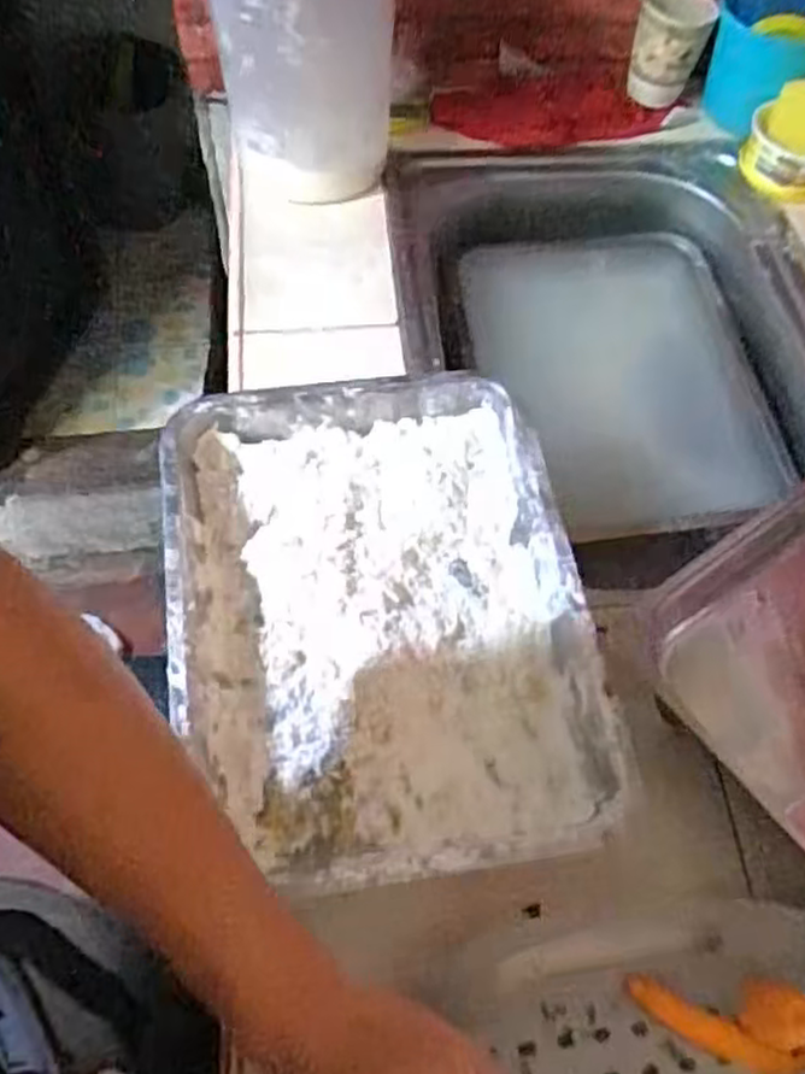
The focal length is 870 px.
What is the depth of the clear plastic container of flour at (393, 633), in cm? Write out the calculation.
Edge pixels: (393, 380), (393, 884)
Actual span ≈ 33.7 cm
Span in pixels = 884 − 380 = 504 px
Distance = focal length × actual span / span in pixels = 870 × 33.7 / 504 = 58.2 cm
